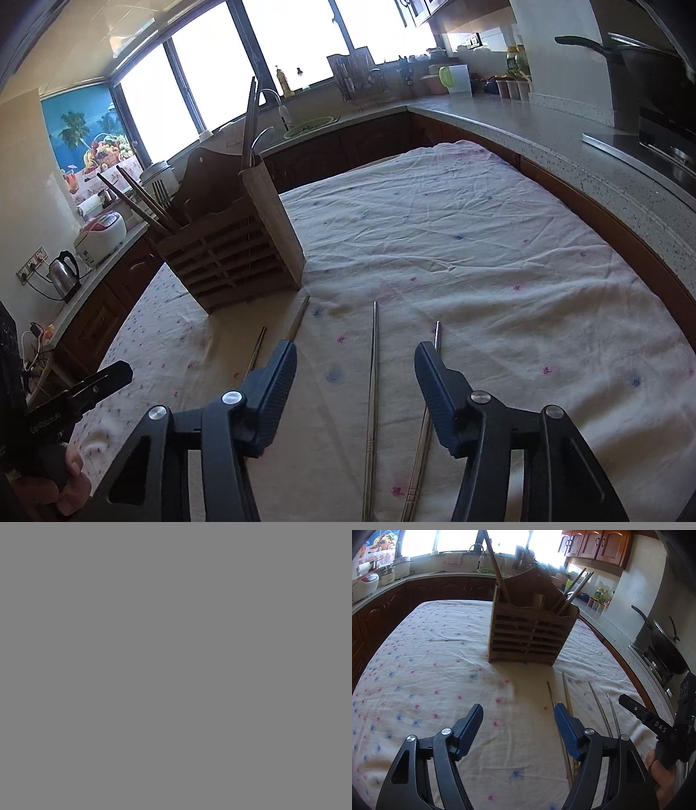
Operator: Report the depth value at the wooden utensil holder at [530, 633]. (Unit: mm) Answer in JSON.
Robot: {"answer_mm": 219}
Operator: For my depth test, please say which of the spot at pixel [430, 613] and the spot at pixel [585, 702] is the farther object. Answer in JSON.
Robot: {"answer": "spot at pixel [430, 613]"}
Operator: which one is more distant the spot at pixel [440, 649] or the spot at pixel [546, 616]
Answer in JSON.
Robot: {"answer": "spot at pixel [440, 649]"}
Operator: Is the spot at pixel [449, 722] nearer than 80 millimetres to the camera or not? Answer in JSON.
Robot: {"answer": false}
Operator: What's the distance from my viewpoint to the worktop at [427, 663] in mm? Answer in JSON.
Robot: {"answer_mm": 204}
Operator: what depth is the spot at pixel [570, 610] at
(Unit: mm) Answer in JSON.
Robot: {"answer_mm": 215}
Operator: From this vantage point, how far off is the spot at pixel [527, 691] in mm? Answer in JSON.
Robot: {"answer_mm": 221}
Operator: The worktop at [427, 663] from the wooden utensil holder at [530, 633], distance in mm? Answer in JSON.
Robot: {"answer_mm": 195}
